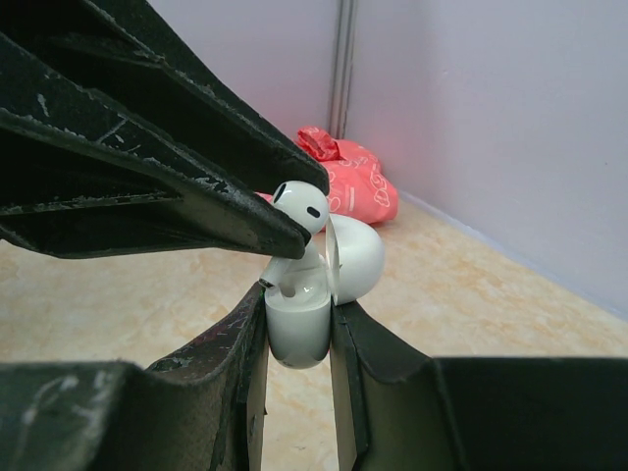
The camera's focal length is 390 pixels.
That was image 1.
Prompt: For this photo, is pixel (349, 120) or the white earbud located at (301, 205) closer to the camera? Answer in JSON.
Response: {"answer": "white earbud located at (301, 205)"}

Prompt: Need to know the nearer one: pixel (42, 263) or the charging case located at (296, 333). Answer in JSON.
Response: {"answer": "charging case located at (296, 333)"}

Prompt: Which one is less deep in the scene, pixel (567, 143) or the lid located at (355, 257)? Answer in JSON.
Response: {"answer": "lid located at (355, 257)"}

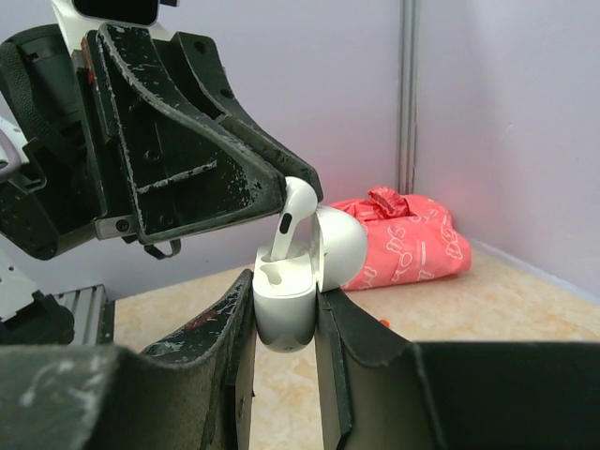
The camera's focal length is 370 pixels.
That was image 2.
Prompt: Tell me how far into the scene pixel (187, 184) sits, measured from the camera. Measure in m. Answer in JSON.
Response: {"answer_m": 0.160}

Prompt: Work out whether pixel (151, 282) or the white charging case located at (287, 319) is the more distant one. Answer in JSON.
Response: {"answer": "pixel (151, 282)"}

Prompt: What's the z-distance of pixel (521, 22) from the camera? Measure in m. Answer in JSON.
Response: {"answer_m": 0.595}

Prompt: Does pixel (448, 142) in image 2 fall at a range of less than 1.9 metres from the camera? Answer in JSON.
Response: {"answer": true}

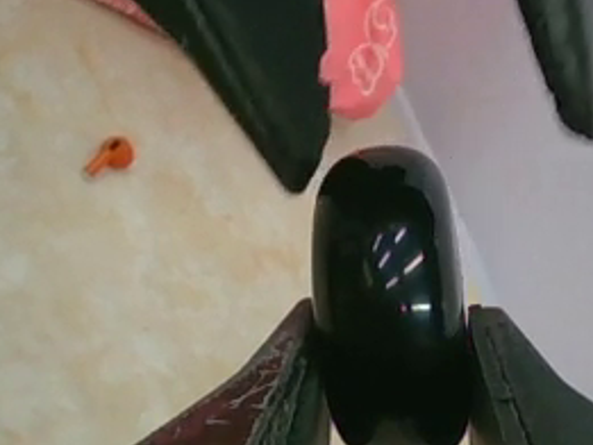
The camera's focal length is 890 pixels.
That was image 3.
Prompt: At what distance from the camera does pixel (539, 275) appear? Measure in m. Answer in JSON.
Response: {"answer_m": 0.674}

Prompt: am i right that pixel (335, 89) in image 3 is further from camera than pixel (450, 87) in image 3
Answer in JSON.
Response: {"answer": false}

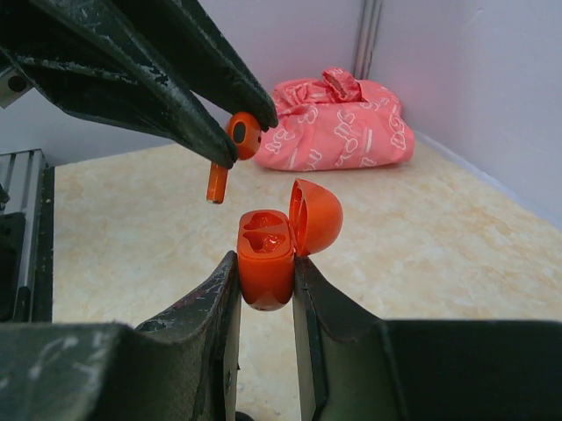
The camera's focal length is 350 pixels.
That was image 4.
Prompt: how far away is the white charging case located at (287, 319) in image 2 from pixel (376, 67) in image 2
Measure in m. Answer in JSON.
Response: {"answer_m": 0.828}

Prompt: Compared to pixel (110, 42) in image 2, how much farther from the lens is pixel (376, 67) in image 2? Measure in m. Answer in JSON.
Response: {"answer_m": 0.664}

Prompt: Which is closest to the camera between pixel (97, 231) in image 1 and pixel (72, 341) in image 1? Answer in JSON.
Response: {"answer": "pixel (97, 231) in image 1"}

